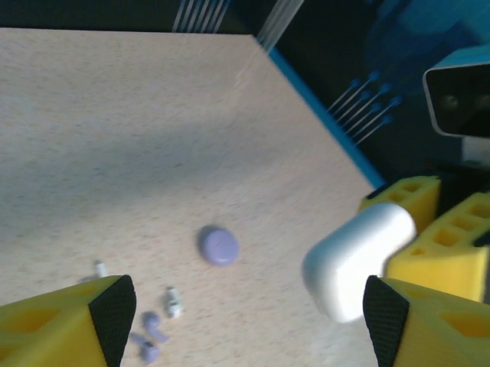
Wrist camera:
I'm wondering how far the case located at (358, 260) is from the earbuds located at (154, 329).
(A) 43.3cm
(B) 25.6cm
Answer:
(B)
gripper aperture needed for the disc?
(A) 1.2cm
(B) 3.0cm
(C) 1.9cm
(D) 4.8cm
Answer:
(D)
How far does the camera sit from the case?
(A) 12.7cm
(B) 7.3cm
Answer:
(A)
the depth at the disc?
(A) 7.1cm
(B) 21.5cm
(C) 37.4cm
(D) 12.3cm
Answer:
(C)
